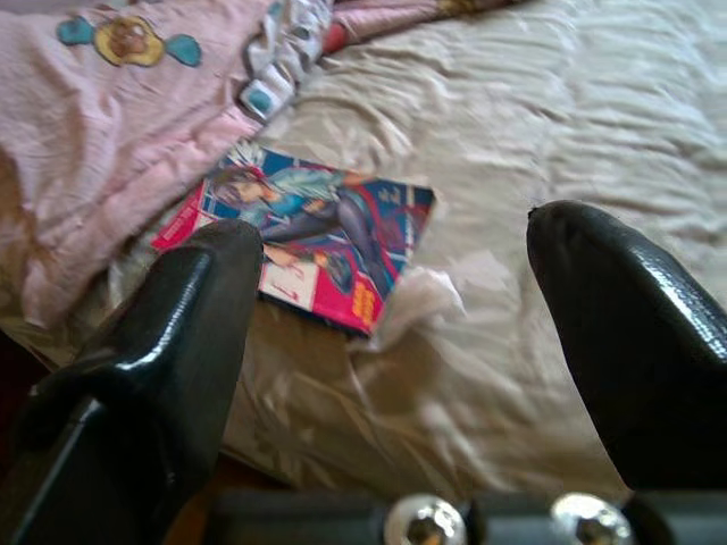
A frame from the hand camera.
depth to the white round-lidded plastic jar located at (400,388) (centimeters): Not in view.
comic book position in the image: (306,233)
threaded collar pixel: Not visible.
